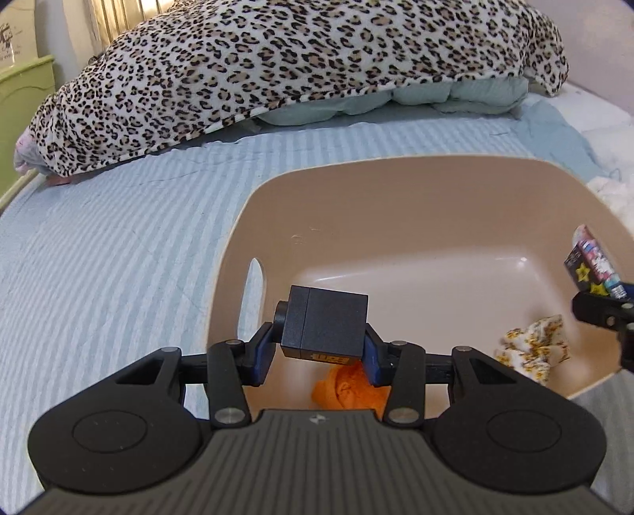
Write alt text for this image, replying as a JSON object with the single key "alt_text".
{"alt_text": "A black gripper holding a small dark box above a beige plastic basin on a bed with leopard-print and blue striped bedding."}

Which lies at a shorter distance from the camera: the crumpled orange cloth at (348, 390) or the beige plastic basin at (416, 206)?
The crumpled orange cloth

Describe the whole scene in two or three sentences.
A black gripper holds a small dark box over a beige plastic basin that sits on a bed. Inside the basin are a bright orange item and a crumpled white piece with a yellowish-brown pattern. Behind it, a leopard-print pillow or cover lies across the pale blue striped bedding.

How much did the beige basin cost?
Can't tell from the photo.

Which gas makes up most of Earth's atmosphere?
Nitrogen.

